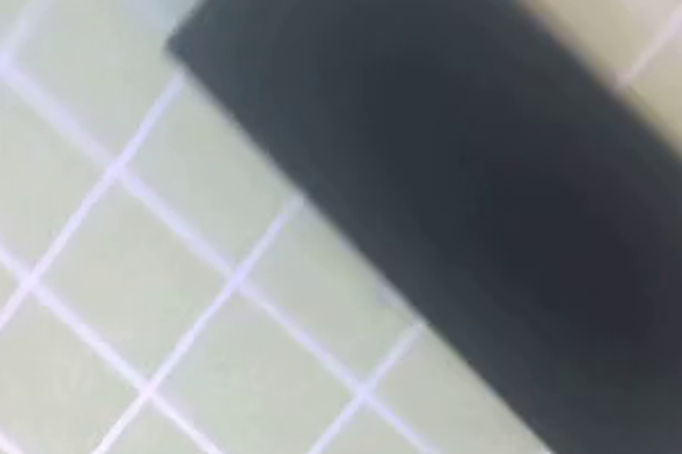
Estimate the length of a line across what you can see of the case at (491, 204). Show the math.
Physical span: about 6.7 cm
Edge pixels: (401, 295), (609, 86)
Span in the image = sqrt((609 - 401)^2 + (295 - 86)^2) = 295 px
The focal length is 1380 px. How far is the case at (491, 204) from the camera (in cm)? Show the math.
Depth = focal length * physical span / span in the image = 1380 * 6.7 / 295 = 31.3 cm
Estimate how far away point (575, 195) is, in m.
0.319
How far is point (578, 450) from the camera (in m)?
0.322
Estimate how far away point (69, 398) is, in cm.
41.4
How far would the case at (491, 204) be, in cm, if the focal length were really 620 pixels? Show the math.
Depth = focal length * physical span / span in the image = 620 * 6.7 / 295 = 14.1 cm
